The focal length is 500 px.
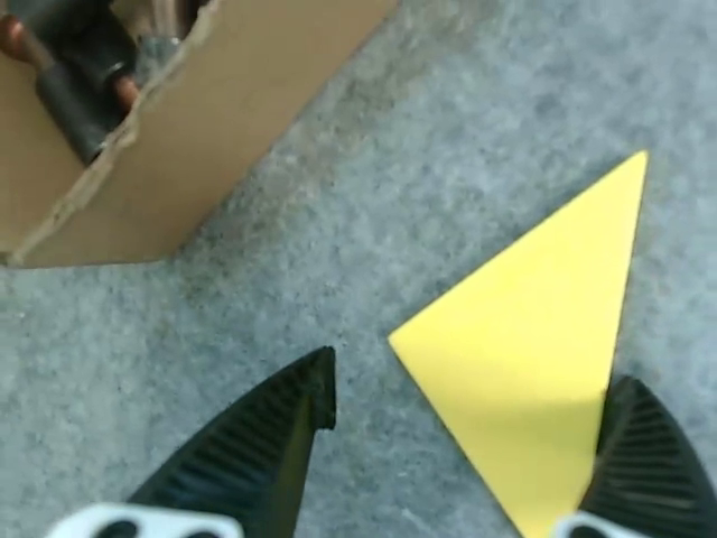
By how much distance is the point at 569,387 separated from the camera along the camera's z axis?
4.39 inches

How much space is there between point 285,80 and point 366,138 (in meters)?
0.025

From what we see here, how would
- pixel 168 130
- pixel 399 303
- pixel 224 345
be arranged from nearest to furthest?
1. pixel 168 130
2. pixel 399 303
3. pixel 224 345

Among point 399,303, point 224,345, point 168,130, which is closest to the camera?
point 168,130

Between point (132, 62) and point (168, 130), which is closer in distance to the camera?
point (168, 130)

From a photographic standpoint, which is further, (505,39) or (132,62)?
(132,62)

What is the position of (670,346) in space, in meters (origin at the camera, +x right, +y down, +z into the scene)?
(0.065, 0.017, 0.111)

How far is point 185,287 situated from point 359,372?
0.063 metres

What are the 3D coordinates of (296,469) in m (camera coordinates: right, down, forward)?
(-0.014, 0.038, 0.097)

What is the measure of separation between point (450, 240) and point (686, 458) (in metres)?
0.066

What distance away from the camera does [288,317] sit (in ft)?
0.478

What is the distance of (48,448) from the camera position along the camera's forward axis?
0.611 feet

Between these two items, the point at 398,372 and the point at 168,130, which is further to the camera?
the point at 398,372

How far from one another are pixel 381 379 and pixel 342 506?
3.9 cm

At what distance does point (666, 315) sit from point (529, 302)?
0.095 ft

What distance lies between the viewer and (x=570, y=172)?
11.6 centimetres

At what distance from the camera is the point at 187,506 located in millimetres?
77

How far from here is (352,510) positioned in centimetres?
14.1

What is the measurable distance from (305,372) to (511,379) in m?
0.047

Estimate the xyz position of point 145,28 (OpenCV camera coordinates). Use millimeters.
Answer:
(-68, -73, 153)

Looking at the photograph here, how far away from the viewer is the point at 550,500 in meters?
0.115

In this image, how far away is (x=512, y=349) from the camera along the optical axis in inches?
4.54

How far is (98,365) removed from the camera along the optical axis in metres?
0.175
